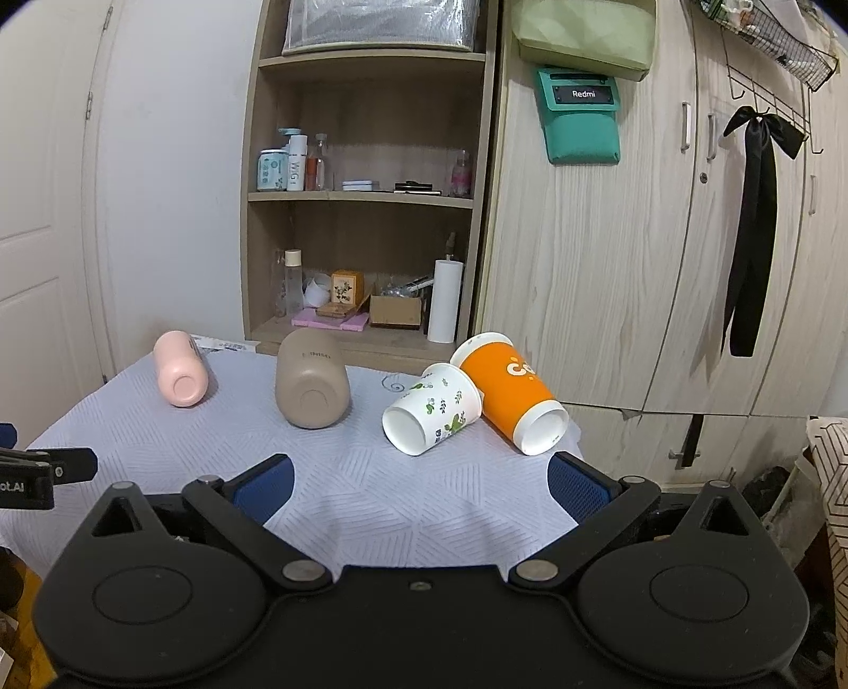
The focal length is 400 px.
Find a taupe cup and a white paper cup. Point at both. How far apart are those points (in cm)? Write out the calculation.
Taupe cup: at (313, 379), depth ≈ 36.3 cm
White paper cup: at (432, 408), depth ≈ 35.7 cm
Difference across the image ≈ 11.5 cm
Depth difference = 36.3 - 35.7 = 0.6 cm
Straight-line distance = sqrt(difference across the image^2 + depth difference^2) = sqrt(11.5^2 + 0.6^2) = 11.5 cm
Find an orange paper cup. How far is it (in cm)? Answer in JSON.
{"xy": [509, 392], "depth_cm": 39.0}
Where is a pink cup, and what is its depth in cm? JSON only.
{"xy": [180, 377], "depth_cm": 37.2}
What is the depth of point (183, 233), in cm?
109.2
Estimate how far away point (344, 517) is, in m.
0.291
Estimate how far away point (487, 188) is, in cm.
69.0
